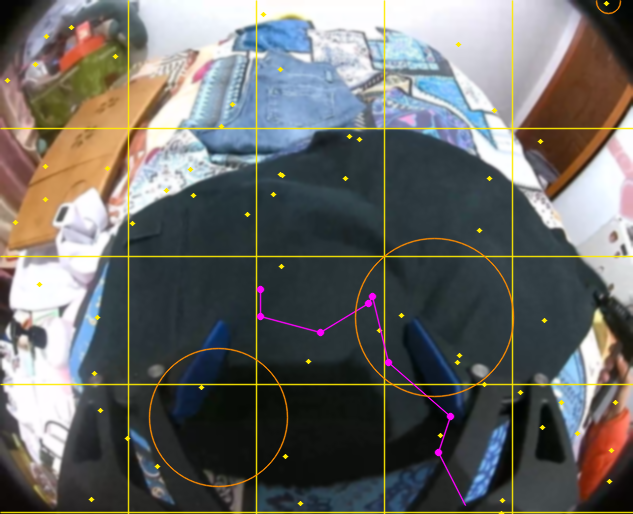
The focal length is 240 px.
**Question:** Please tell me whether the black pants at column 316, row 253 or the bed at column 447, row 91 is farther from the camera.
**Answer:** The bed

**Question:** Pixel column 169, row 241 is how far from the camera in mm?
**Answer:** 168 mm

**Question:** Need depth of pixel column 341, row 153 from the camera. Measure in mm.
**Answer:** 188 mm

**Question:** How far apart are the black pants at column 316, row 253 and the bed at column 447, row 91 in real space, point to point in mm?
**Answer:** 622 mm

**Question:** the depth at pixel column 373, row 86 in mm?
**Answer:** 378 mm

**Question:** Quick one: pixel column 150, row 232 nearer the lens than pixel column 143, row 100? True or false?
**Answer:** True

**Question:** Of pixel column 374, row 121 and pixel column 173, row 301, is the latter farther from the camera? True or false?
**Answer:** False

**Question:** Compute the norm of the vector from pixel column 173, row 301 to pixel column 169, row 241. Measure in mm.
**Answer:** 57 mm

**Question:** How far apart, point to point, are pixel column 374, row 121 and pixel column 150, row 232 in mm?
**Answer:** 269 mm

